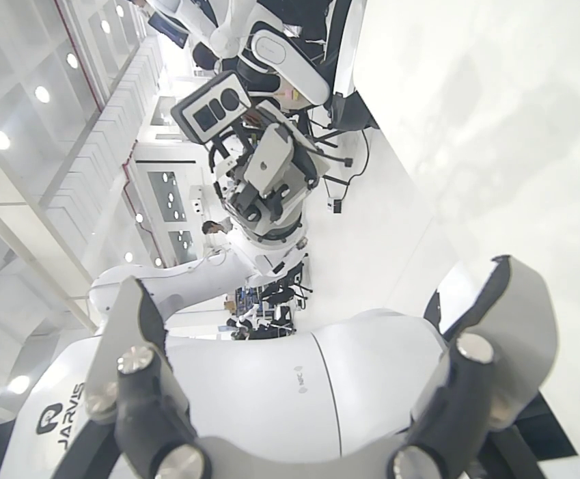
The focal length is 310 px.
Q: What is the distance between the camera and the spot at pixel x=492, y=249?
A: 24 centimetres.
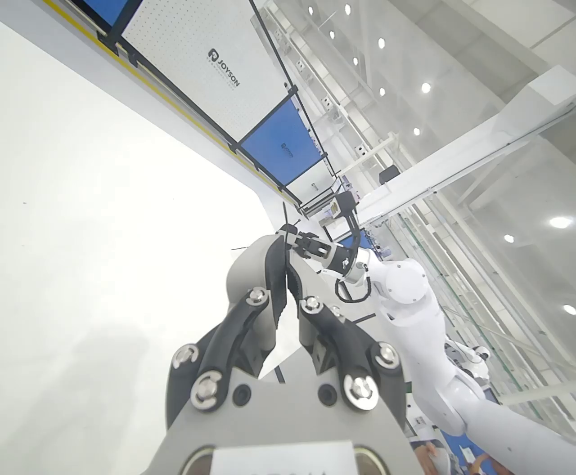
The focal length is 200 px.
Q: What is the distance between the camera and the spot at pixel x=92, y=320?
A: 20 centimetres.
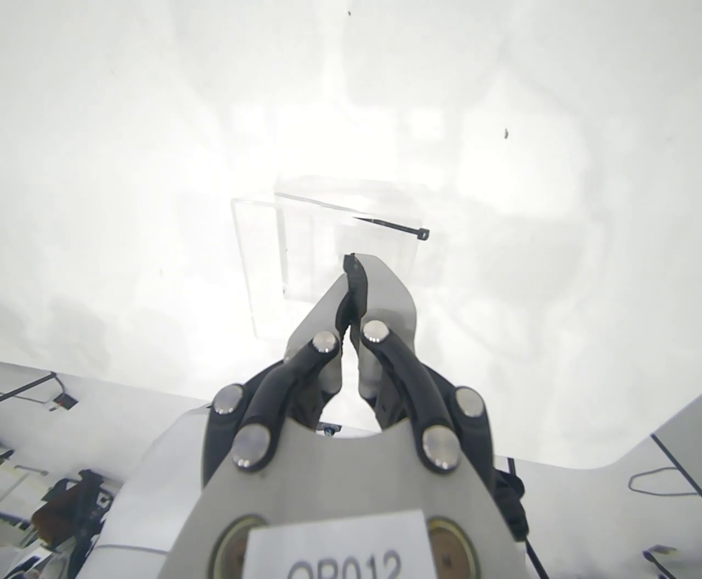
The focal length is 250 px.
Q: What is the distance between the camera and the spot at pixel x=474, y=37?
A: 11 centimetres.
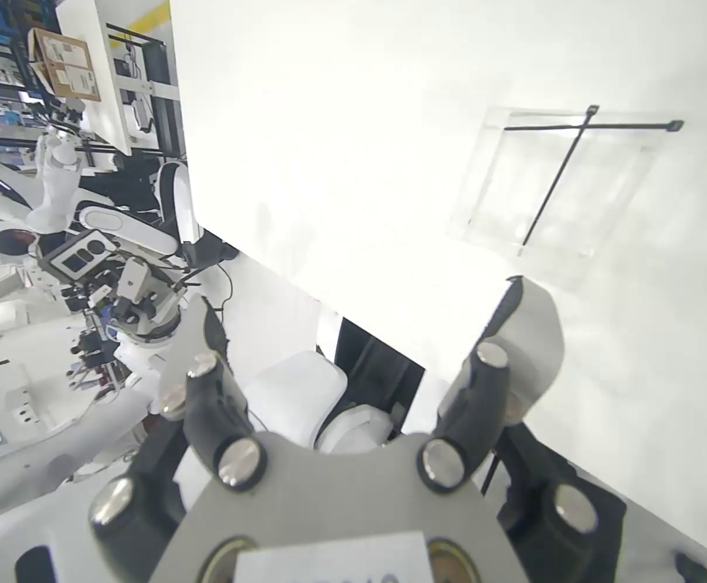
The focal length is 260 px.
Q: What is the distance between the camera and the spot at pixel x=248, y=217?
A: 53 centimetres.
